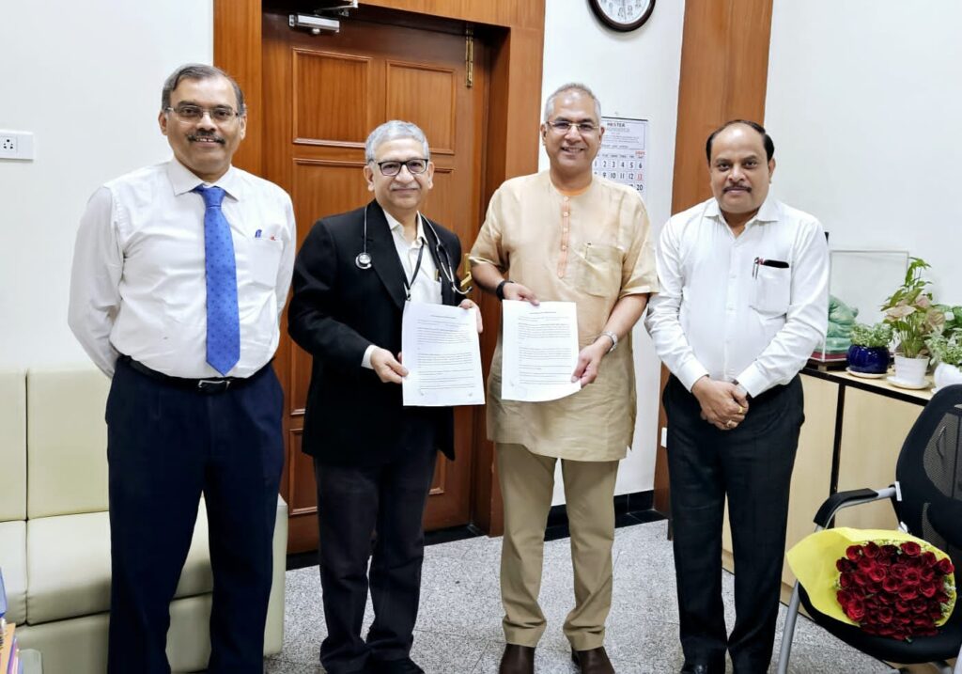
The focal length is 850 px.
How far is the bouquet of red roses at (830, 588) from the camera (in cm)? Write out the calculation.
Opposite edges: (786, 562), (956, 596)
Physical size: about 40.4 cm
Size in pixels = sqrt((956 - 786)^2 + (596 - 562)^2) = 173 px
Depth = focal length * physical size / size in pixels = 850 * 40.4 / 173 = 198.5 cm
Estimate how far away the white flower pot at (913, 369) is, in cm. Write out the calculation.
Opposite edges: (893, 370), (927, 370)
Physical size: about 10.6 cm
Size in pixels = 927 - 893 = 34 px
Depth = focal length * physical size / size in pixels = 850 * 10.6 / 34 = 265.0 cm
